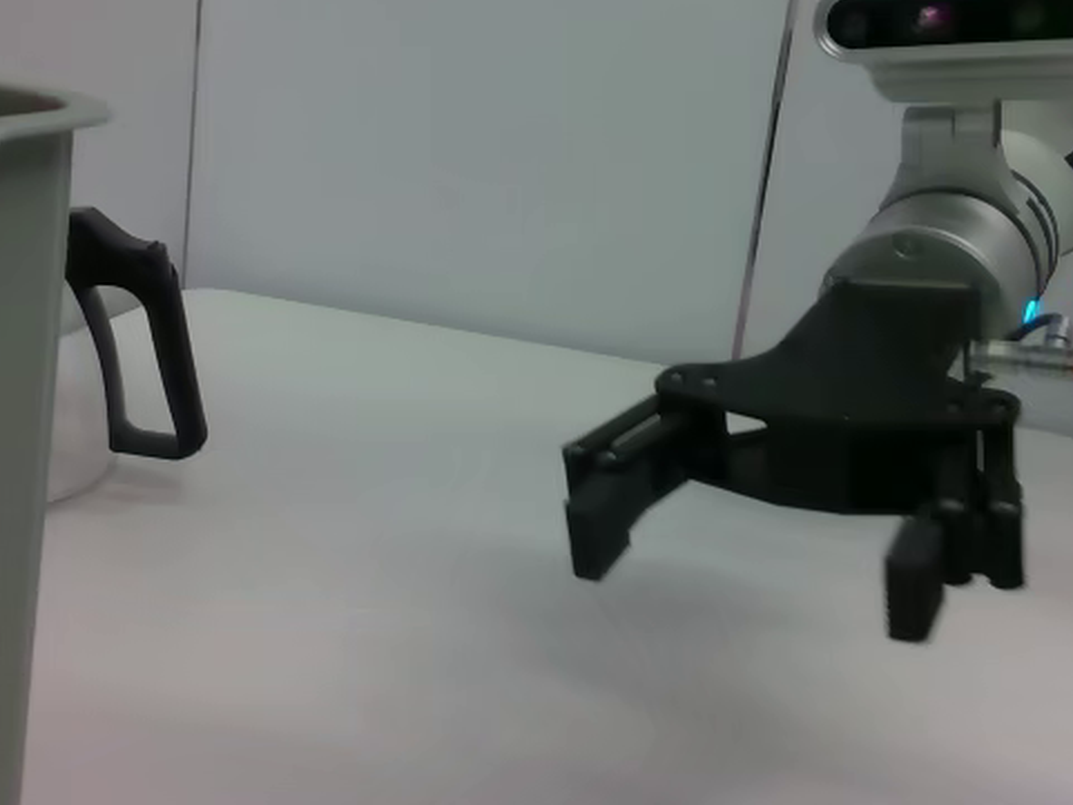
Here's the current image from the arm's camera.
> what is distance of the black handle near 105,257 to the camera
It's 54.7cm away.
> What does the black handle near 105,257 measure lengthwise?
around 10.6cm
